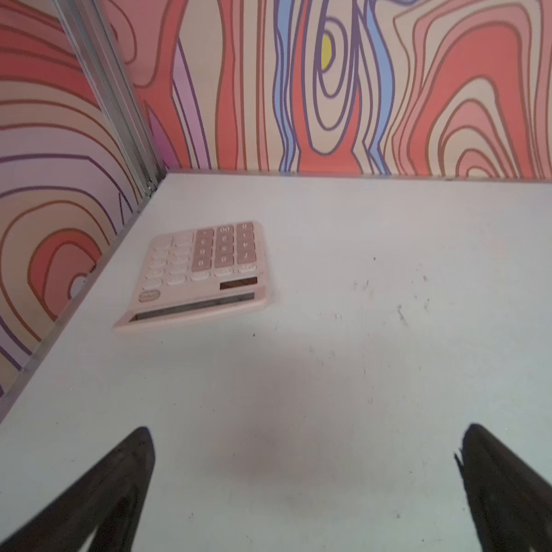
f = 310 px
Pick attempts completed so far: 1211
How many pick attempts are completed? 1211 pick attempts
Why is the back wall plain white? The back wall isn't plain white; it has a colorful swirling pattern.
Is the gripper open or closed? Open
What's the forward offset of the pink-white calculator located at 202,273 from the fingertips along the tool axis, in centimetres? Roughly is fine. 20
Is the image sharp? No, the image looks somewhat soft and hazy.
